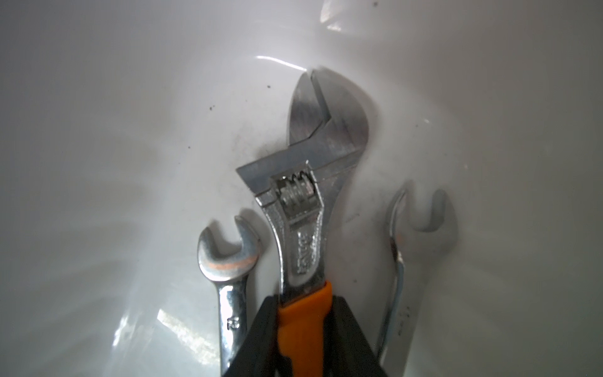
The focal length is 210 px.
**So is the point at <434, 115> further from the camera than 0.05 m, would you say?**
Yes.

**please estimate depth for the point at <208, 356>
Round it.**
0.09 m.

**How distant is the point at <273, 256> from the point at <246, 211>? Round it.**
0.02 m.

